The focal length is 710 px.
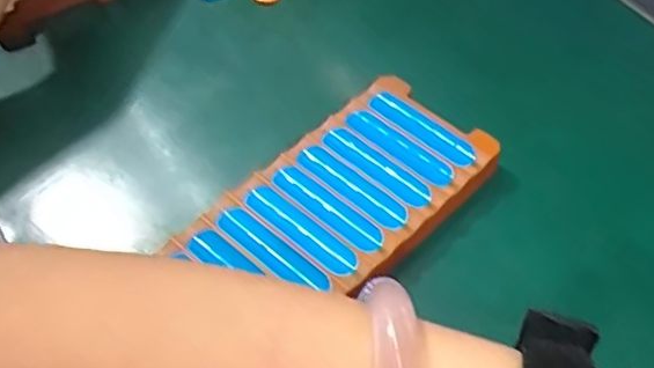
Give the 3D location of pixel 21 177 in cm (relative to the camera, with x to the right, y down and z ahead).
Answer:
(-14.4, -0.1, 36.9)

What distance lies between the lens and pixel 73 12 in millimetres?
435

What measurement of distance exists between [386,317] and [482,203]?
149 mm

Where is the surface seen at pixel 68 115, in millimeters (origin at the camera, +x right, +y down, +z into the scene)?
(-128, -33, 390)

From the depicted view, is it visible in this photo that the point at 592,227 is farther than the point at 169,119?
No

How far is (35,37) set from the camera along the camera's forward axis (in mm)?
421

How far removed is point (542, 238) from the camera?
0.31 metres

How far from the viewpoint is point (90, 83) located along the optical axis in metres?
0.41

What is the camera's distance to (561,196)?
32.5 cm

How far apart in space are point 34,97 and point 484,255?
246mm

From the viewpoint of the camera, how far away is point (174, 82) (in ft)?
1.33

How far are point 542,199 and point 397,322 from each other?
16.1cm

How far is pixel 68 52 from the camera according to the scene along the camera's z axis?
418 mm

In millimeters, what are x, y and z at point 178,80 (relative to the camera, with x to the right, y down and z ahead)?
(-78, -55, 409)

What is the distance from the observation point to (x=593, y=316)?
28.3 cm

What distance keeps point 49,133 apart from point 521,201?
23.6 centimetres

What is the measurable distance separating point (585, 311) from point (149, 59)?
27.4 centimetres

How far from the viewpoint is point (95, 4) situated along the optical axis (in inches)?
17.33

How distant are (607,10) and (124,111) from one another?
0.27m
